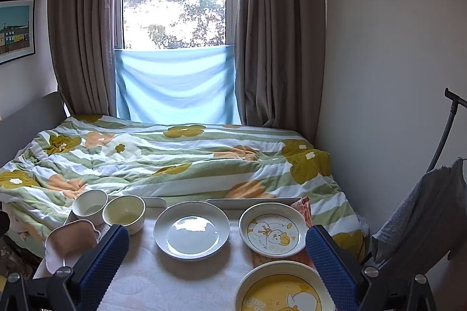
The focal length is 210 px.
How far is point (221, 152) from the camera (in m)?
1.140
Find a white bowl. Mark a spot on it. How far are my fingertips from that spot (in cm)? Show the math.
Where the fingertips would meet: at (218, 224), depth ~ 12.9 cm
White bowl: at (190, 230), depth ~ 49.0 cm
Ahead = object depth - fingertip depth = 49.0 - 12.9 = 36.1 cm
Right of the fingertips ~ -6.3 cm
Down from the fingertips ~ 12.0 cm
Straight-line distance = sqrt(ahead**2 + right**2 + down**2) = sqrt(36.1**2 + (-6.3)**2 + 12.0**2) = 38.6 cm
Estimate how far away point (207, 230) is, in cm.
49.0
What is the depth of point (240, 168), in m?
0.925
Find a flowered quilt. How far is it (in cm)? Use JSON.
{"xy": [79, 145], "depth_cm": 115.4}
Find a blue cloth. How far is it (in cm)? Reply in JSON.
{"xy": [188, 85], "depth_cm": 154.7}
